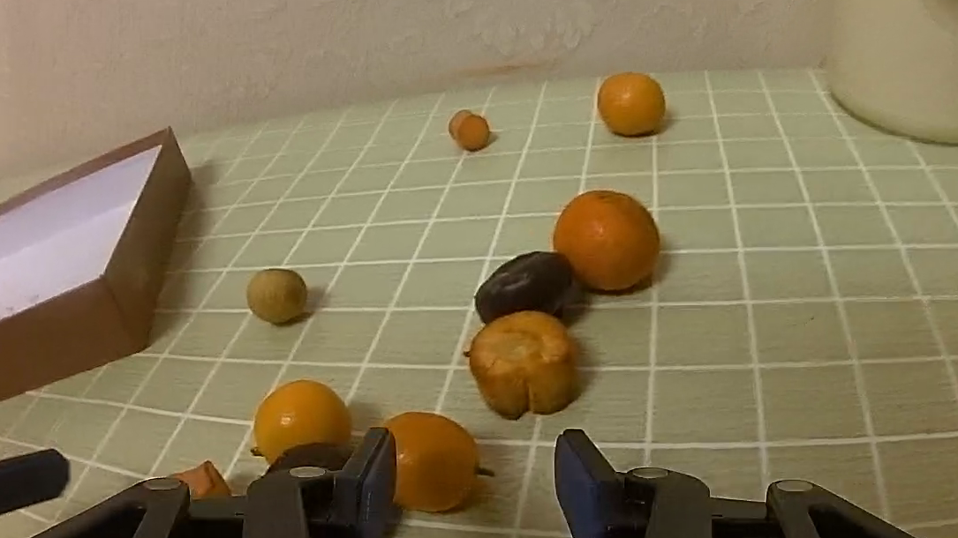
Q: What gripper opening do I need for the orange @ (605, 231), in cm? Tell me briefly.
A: Best guess: 3.7 cm.
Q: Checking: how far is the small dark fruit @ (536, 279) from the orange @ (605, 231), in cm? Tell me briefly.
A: Estimated: 3.4 cm.
